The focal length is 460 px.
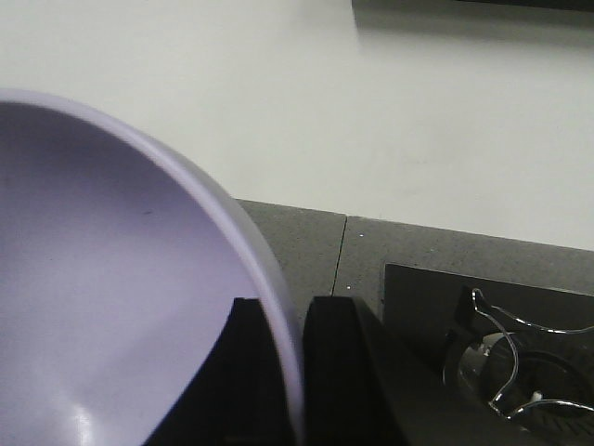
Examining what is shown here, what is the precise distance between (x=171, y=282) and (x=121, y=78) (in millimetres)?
570

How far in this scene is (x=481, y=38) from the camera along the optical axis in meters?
0.530

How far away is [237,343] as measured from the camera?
91mm

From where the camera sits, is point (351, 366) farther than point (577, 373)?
No

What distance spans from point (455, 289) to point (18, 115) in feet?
1.737

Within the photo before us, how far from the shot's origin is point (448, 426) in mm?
64

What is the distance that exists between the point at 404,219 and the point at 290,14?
324 mm

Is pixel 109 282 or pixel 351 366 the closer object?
pixel 351 366

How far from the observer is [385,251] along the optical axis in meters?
0.619

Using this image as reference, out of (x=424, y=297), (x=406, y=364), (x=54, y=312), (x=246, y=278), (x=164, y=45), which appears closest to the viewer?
(x=406, y=364)

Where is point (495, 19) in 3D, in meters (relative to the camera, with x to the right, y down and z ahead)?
(0.222, -0.209, 0.516)

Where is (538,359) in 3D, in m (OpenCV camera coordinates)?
(0.229, 0.143, 0.436)

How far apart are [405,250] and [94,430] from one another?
0.515 metres

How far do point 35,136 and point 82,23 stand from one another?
0.584 m

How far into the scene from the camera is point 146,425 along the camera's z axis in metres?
0.154

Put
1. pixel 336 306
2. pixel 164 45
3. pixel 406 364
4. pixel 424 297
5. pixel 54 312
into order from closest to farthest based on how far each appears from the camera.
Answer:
pixel 406 364, pixel 336 306, pixel 54 312, pixel 424 297, pixel 164 45

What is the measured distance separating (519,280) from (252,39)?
45.2cm

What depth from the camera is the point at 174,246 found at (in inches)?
5.85

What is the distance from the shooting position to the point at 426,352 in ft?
1.554

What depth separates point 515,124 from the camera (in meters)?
0.572

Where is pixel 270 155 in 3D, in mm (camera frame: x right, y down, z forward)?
(-37, -75, 663)

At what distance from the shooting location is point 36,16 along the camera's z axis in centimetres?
62.1

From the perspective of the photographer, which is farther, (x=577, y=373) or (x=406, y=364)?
(x=577, y=373)
